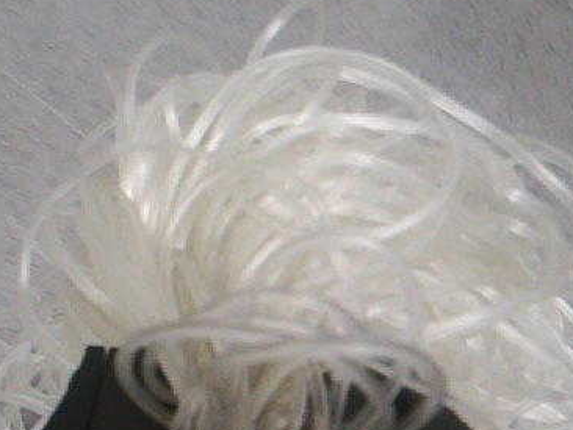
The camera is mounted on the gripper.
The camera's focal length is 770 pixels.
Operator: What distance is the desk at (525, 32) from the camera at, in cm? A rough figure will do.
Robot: 48 cm
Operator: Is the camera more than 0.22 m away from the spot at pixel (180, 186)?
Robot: no
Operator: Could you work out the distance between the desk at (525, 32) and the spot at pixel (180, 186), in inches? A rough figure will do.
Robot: 16 in
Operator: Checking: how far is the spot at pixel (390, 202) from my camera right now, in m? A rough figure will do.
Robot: 0.14 m
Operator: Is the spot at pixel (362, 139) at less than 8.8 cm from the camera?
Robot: no
